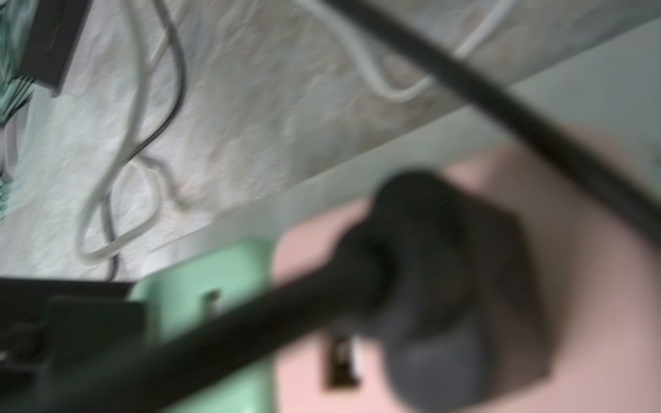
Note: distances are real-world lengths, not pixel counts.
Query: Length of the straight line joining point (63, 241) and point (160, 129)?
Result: 16.2 centimeters
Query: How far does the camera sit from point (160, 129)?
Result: 26.2 centimeters
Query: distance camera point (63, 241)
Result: 35.3 centimeters
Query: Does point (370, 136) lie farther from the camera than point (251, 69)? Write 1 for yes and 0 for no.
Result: 0
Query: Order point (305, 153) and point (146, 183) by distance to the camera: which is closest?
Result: point (305, 153)
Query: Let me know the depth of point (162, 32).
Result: 28.2 centimeters
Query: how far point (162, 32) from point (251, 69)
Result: 10.9 centimeters
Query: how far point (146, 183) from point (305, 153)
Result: 13.7 centimeters
